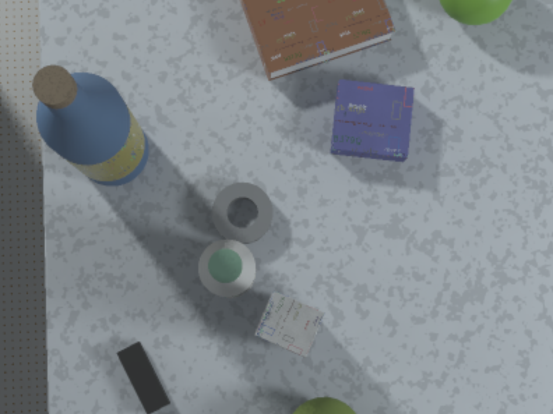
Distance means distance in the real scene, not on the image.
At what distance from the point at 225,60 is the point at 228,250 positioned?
26.2 cm

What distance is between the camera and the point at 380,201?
1.02 meters

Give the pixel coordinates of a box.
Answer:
(289,324)

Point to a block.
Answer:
[143, 378]

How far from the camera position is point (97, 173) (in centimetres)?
92.1

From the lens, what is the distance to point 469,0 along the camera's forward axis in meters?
0.98

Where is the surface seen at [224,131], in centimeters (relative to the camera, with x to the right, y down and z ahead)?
(-5.5, -7.9, 102.6)

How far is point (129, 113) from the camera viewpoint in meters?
0.87

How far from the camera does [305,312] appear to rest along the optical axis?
82.2 cm

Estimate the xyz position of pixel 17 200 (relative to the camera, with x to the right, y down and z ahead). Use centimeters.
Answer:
(-48.5, -1.3, 183.0)

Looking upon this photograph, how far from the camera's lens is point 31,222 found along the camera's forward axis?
182.6 centimetres

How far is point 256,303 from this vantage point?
3.306 feet

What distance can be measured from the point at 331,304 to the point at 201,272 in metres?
0.17

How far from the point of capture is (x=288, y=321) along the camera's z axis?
82.1 centimetres
